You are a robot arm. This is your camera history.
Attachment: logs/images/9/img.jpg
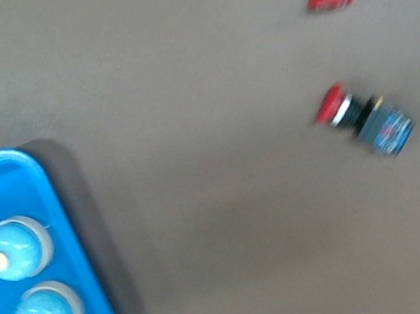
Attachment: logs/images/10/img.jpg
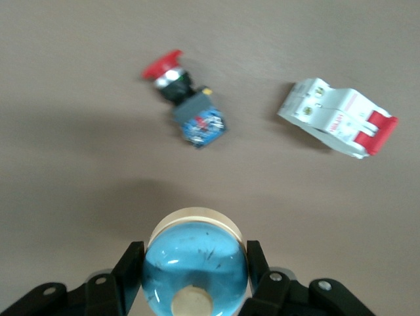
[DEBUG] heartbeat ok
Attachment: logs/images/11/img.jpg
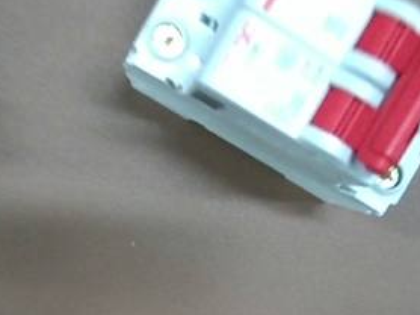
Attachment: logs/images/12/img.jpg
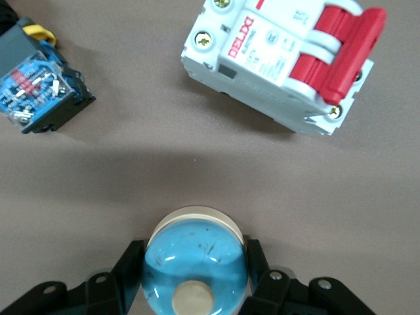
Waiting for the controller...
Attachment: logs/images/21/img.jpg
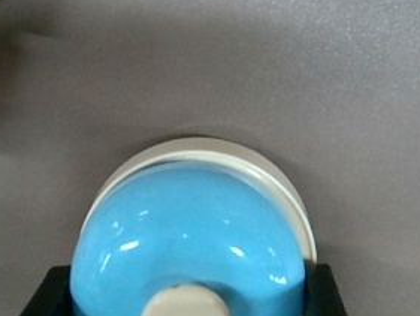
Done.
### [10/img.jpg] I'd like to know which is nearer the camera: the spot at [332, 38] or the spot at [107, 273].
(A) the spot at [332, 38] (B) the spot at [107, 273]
B

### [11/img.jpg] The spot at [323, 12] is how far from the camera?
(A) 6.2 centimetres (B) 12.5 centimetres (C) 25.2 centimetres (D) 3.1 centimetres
B

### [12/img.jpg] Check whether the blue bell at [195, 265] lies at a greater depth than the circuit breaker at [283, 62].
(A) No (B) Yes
B

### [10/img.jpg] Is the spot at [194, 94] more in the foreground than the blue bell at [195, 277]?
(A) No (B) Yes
A

